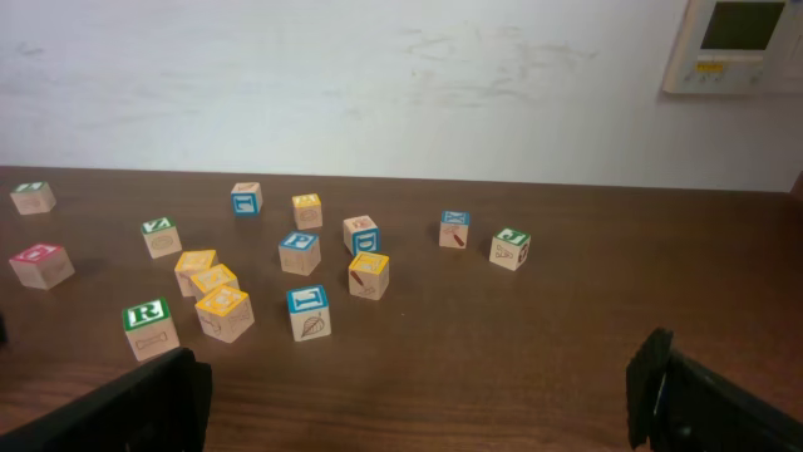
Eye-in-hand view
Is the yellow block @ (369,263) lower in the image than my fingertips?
No.
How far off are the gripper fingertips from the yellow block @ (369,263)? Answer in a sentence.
Measured at the fingertips, my distance to the yellow block @ (369,263) is 281 millimetres.
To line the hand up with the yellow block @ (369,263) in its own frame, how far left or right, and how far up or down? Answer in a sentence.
The alignment correction needed for the yellow block @ (369,263) in the gripper's own frame is 28 millimetres to the left and 117 millimetres down.
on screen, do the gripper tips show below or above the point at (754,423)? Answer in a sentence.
In the photo, the gripper tips are above the point at (754,423).
